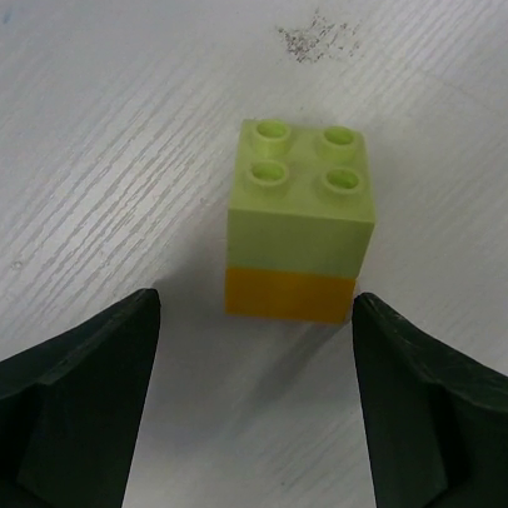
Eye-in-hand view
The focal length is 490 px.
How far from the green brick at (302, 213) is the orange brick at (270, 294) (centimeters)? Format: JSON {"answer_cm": 2.7}
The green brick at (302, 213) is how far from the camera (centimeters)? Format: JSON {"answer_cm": 10.7}
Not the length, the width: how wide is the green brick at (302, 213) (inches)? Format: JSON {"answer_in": 1.3}
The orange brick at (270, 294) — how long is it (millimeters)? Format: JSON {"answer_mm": 32}
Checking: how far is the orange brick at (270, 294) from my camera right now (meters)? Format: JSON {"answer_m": 0.125}
